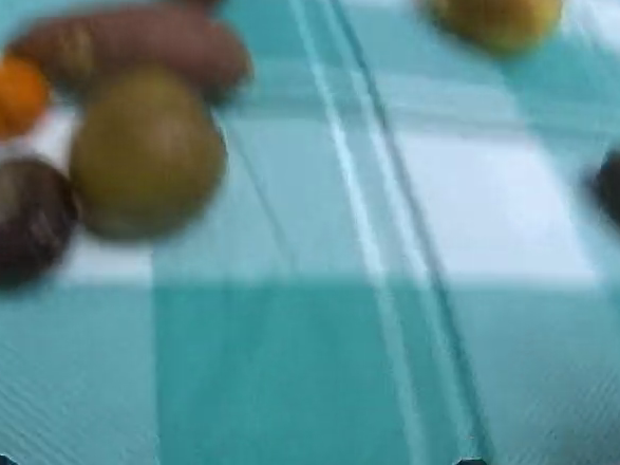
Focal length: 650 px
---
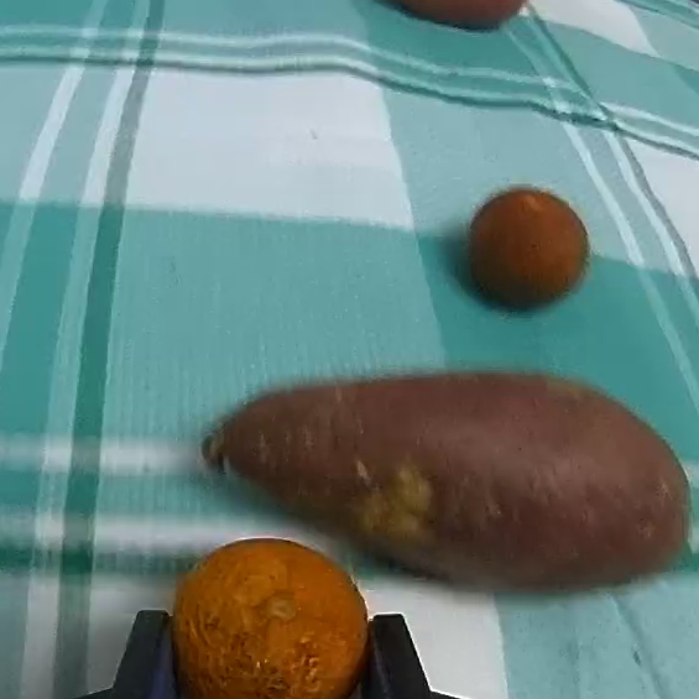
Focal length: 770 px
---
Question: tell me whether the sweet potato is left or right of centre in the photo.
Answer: right

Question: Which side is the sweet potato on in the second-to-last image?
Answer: left

